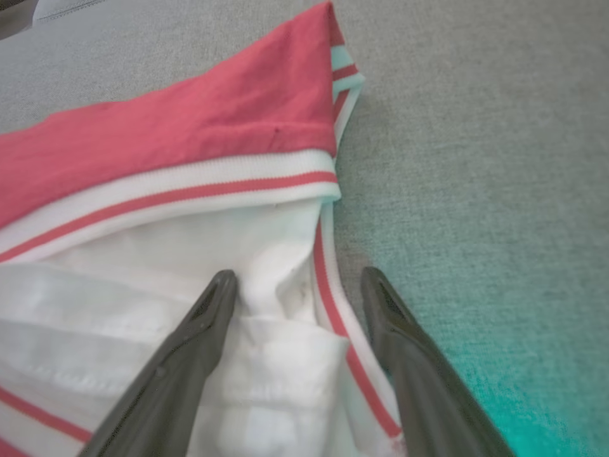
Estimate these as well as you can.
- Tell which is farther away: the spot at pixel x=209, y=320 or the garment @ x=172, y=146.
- Farther: the garment @ x=172, y=146
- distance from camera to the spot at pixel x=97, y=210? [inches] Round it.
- The spot at pixel x=97, y=210 sits about 4 in away.
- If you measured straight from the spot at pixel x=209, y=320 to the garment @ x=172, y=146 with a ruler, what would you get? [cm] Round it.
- It's about 6 cm.
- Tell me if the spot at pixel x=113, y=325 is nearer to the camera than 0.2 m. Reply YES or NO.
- YES
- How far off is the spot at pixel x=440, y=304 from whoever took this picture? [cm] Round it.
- 9 cm, roughly.
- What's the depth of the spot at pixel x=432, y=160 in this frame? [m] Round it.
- 0.11 m or so.
